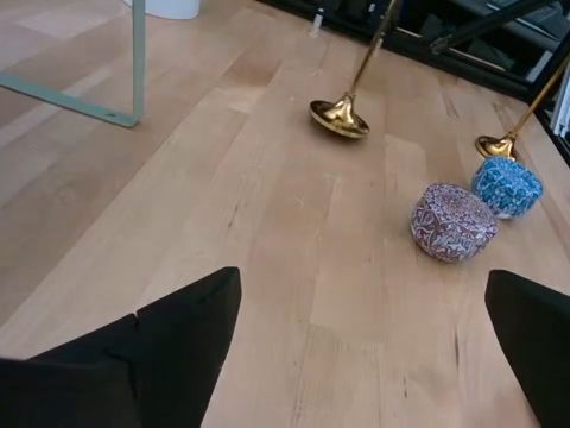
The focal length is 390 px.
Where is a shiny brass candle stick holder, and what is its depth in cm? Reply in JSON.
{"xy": [335, 114], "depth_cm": 39.6}
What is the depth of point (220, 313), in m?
0.091
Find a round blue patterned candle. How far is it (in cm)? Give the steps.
Position in the image: (506, 184)
Endpoints: (483, 162), (529, 209)
Apparent size = sqrt((529 - 483)**2 + (209 - 162)**2) = 66 px
Real size ~ 6.3 cm
Depth = focal length * real size / apparent size = 390 * 6.3 / 66 = 37.2 cm
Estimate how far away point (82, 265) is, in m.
0.212
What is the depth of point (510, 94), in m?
0.720
